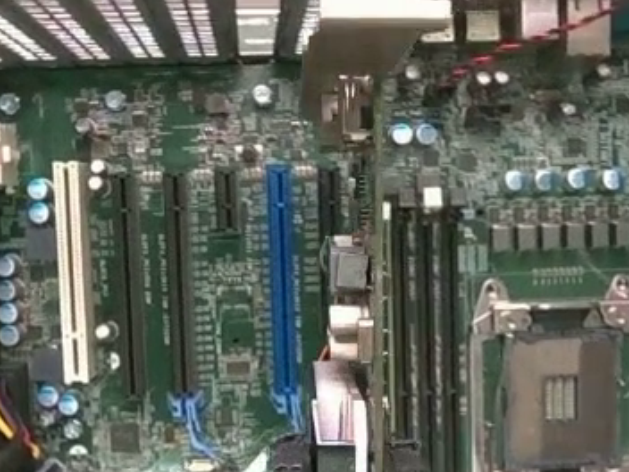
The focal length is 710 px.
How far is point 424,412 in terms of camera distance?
28.8 centimetres

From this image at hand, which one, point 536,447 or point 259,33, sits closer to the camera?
point 259,33

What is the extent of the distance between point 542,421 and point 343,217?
11.9 centimetres

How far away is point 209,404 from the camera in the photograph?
28.3 centimetres

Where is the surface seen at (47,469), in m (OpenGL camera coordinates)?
(-0.107, -0.094, -0.277)

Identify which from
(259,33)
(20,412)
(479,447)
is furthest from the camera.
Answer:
(479,447)

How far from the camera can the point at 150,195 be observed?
280 mm

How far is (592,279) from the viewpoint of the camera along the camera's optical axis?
29.5 centimetres

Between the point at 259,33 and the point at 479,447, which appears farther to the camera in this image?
the point at 479,447

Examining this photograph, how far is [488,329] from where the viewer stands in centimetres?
29.1

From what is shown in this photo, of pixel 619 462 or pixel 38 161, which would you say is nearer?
pixel 38 161

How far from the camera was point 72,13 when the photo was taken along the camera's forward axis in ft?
0.672

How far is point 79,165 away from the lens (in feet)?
0.875

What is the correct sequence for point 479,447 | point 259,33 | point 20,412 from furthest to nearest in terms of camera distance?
point 479,447 > point 20,412 > point 259,33

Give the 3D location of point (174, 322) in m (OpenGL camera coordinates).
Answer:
(-0.056, -0.035, -0.278)

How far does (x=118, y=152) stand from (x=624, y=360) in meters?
0.226

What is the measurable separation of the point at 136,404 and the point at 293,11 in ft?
0.539

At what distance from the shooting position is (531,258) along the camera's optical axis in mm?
293

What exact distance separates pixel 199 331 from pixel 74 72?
0.374 ft

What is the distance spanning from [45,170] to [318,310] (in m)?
0.122

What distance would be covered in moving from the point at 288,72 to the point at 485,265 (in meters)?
0.112

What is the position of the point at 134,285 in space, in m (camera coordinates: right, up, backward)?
(-0.071, -0.019, -0.276)

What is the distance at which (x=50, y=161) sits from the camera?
27.6 cm
